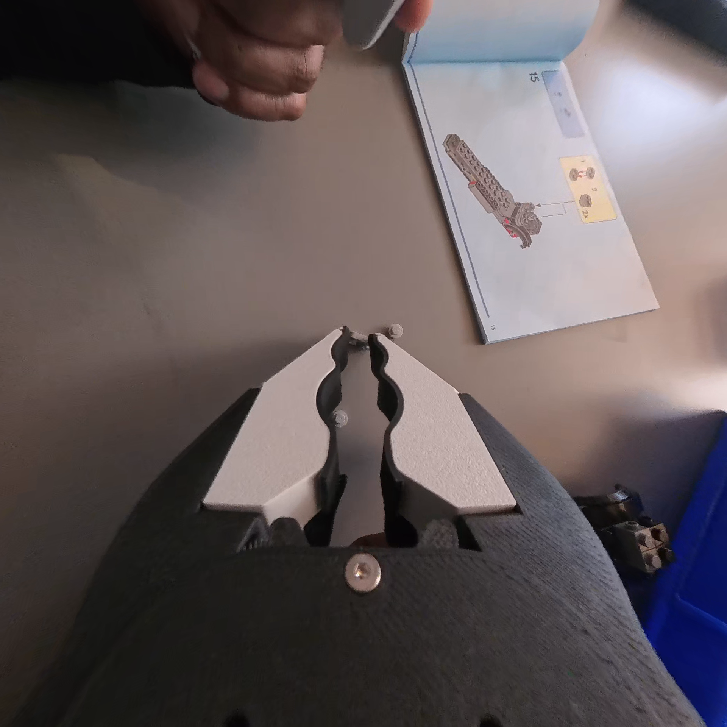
> State how much farther from the camera the open instruction booklet at x=531, y=204 is than the partly built dark grey model at x=633, y=539.
(1) 4.2 cm (2) 6.6 cm
(2) 6.6 cm
> The surface at x=356, y=534 vs the surface at x=195, y=91: is the first one farther from the camera?
(1) No (2) Yes
(1) No
> What is the depth value of the surface at x=557, y=358?
(1) 17.9 cm (2) 10.1 cm
(1) 17.9 cm
> How far is the surface at x=25, y=617 away from the open instruction booklet at x=531, y=204?
(1) 148.9 cm (2) 32.5 cm (3) 69.6 cm
(2) 32.5 cm
> Tell me how far into the scene the surface at x=551, y=207 sits, measured from the camera.
(1) 9.1 cm (2) 4.2 cm (3) 20.0 cm
(3) 20.0 cm
